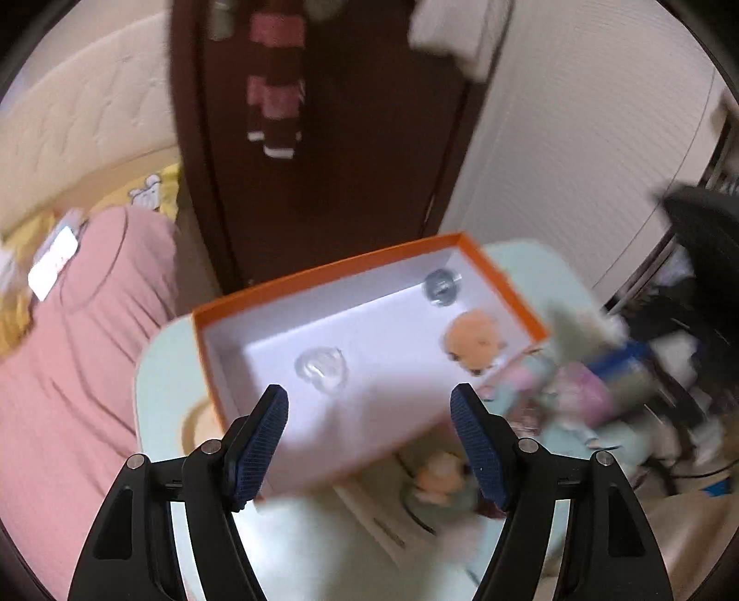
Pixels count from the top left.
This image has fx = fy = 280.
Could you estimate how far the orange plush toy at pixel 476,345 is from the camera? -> ~224 mm.
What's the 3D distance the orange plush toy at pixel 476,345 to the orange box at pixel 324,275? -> ~134 mm.
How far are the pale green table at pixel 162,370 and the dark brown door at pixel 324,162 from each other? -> ~637 mm.
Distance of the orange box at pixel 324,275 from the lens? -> ~201 mm.
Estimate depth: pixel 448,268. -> ~262 mm.
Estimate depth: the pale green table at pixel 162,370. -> ~200 mm.
